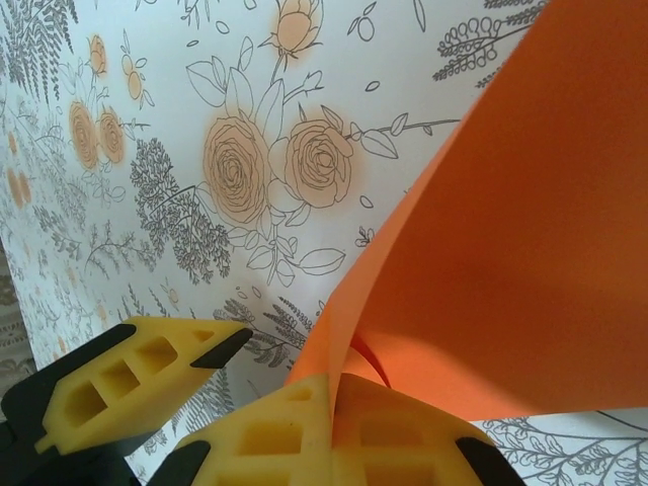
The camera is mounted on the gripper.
Q1. between pixel (142, 277) and pixel (392, 68) which is further from camera
A1. pixel (142, 277)

Q2. Give the depth of the sheet at (506, 253) relative to the camera.
A2. approximately 0.09 m

Q3. Using depth, how far is the sheet at (506, 253) from pixel (33, 103)?
A3. approximately 0.33 m

Q4. Is pixel (613, 89) more distant from the camera than 0.04 m?
A4. yes

